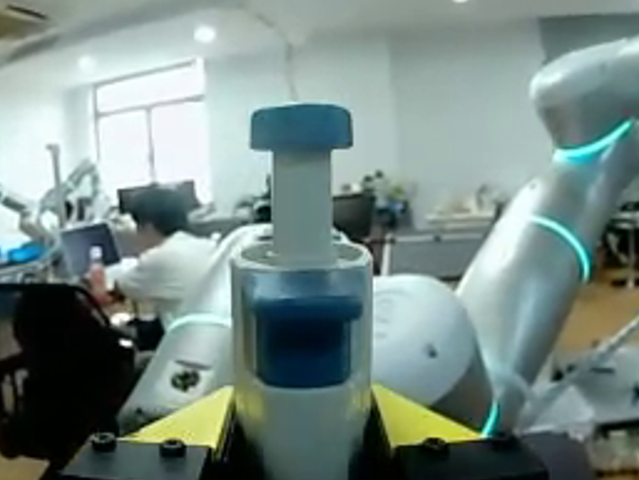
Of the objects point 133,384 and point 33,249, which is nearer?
point 133,384

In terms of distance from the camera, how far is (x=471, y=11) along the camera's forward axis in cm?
451.3

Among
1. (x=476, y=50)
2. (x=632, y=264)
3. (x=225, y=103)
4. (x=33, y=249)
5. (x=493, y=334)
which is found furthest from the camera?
(x=225, y=103)

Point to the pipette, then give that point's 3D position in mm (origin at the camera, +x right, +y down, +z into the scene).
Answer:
(302, 319), at (-3, 15, 96)

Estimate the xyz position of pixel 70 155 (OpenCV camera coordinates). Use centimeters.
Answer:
(-303.6, -99.4, 589.4)

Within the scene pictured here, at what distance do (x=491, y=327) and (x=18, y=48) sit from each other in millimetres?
5208

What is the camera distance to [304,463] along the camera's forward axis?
4.12 inches

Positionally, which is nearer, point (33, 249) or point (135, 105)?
point (33, 249)

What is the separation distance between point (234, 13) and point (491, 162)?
2829 mm

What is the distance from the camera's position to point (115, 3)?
3679 millimetres

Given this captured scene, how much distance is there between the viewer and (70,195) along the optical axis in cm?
344.7

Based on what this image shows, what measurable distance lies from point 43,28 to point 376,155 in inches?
133.24

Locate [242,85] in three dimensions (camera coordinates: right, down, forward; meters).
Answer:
(-0.824, -1.650, 5.463)

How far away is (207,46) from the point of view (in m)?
4.983

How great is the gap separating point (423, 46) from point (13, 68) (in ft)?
13.926

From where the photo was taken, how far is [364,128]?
5.216 m

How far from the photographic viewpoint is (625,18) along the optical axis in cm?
455.3

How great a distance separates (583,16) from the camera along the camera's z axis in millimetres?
4679
